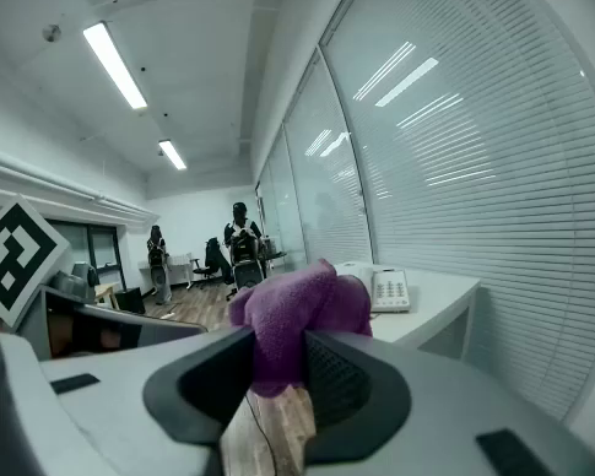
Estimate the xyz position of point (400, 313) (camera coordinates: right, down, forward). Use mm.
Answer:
(286, 206, 466)

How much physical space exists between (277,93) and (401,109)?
1900 mm

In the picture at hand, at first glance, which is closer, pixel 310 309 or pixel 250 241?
pixel 310 309

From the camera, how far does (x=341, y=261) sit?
1439 mm

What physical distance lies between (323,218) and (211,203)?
391.0 cm

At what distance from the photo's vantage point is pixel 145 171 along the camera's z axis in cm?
381.1

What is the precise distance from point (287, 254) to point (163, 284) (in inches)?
119.57

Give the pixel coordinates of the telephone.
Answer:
(388, 288)

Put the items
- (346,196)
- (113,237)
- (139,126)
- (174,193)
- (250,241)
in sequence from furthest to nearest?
(174,193) → (113,237) → (139,126) → (250,241) → (346,196)

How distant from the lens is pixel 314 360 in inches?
3.41

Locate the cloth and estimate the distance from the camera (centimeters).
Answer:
(293, 320), 9.8 centimeters

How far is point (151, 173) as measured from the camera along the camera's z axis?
399.2 cm

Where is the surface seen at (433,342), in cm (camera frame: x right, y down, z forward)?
(37.9, 28.6, 41.7)

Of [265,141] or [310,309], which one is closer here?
[310,309]

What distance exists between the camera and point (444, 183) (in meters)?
0.620

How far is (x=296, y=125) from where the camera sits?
1.778m

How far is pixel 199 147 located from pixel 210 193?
1.215 m

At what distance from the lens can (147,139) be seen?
2713 mm

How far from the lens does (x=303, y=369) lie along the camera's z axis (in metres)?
0.094
